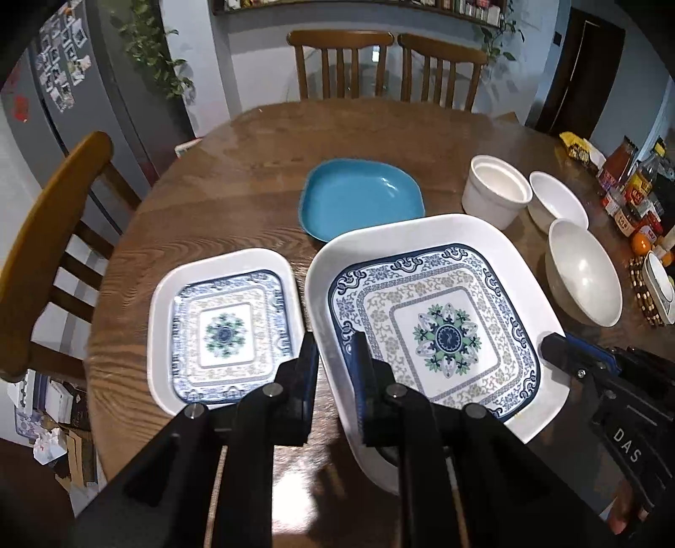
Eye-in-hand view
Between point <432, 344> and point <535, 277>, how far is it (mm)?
219
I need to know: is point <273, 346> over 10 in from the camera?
No
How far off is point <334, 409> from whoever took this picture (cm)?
18.0
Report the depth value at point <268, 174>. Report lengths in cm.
32.7
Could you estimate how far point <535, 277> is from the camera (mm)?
243
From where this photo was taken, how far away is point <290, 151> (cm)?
35.7
